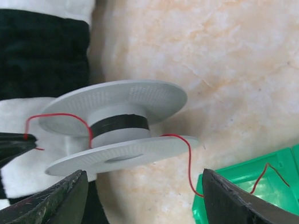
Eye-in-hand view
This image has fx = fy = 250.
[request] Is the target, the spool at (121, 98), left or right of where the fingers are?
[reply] left
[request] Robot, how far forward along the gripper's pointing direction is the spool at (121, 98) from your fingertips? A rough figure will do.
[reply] 0.14 m
